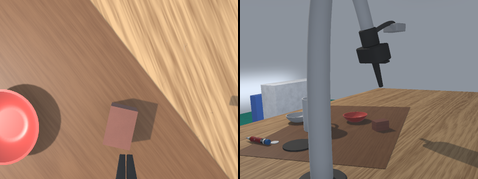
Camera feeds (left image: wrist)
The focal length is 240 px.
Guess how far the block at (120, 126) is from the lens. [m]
Seen from the camera, the block at (120, 126) lies at a depth of 0.275 m.
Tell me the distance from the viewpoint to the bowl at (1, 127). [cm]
In this image, the depth of the bowl at (1, 127) is roughly 30.3 cm.
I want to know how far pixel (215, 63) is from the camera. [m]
Pixel (215, 63) sits 0.298 m from the camera.
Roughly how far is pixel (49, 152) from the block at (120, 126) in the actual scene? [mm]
The Euclidean distance from pixel (49, 152) to the block at (120, 126) measures 103 mm.
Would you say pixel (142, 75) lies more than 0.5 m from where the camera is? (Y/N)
N
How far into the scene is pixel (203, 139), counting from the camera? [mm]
From where the picture was taken, pixel (203, 139) is about 306 mm away.
